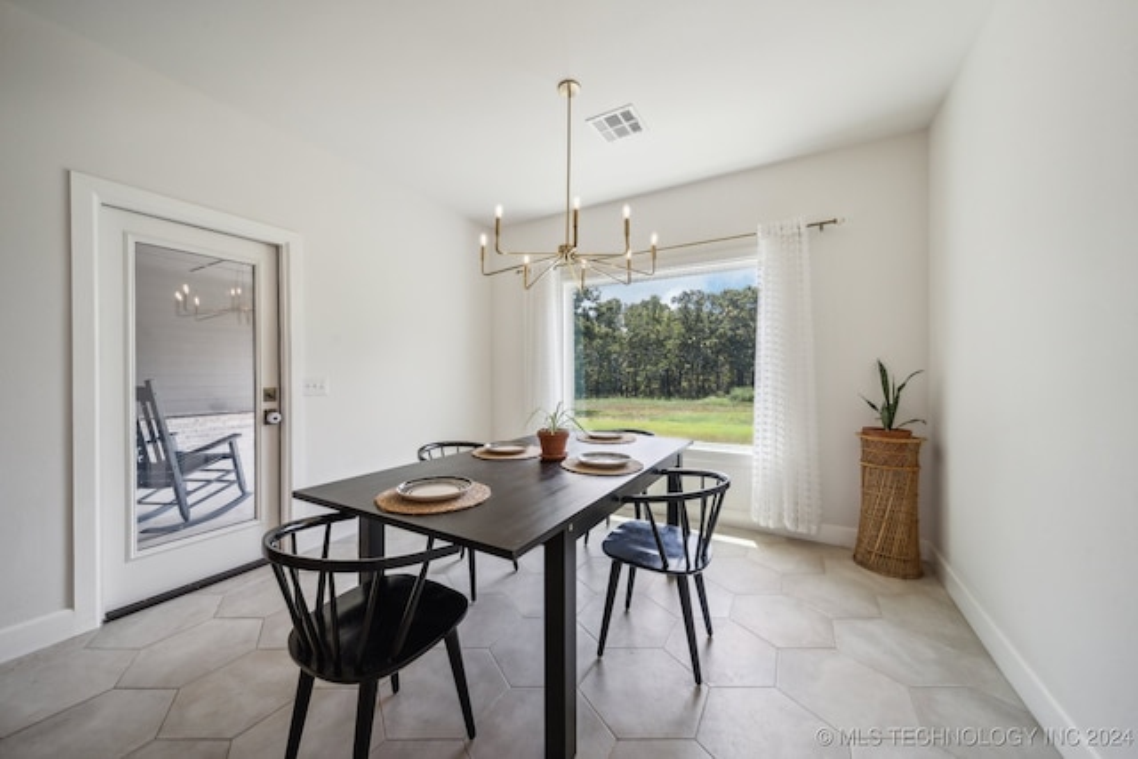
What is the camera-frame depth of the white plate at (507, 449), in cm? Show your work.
Edges: (482, 449), (527, 448)
Real size parallel to the image plane ≈ 24.1 cm
Size in the image = √((527 - 482)² + (449 - 448)²) = 45 px
Focal length ≈ 420 px
Distance = focal length × real size / size in the image = 420 × 24.1 / 45 = 224.9 cm
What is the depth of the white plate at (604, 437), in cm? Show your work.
Edges: (583, 437), (625, 437)
Real size parallel to the image plane ≈ 25.7 cm
Size in the image = 625 - 583 = 42 px
Distance = focal length × real size / size in the image = 420 × 25.7 / 42 = 257.0 cm
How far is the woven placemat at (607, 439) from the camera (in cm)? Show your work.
Edges: (577, 438), (636, 438)
Real size parallel to the image plane ≈ 35.0 cm
Size in the image = 636 - 577 = 59 px
Distance = focal length × real size / size in the image = 420 × 35.0 / 59 = 249.2 cm
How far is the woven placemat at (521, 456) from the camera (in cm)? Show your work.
Edges: (472, 455), (540, 452)
Real size parallel to the image plane ≈ 35.1 cm
Size in the image = √((540 - 472)² + (455 - 452)²) = 68 px
Distance = focal length × real size / size in the image = 420 × 35.1 / 68 = 216.8 cm
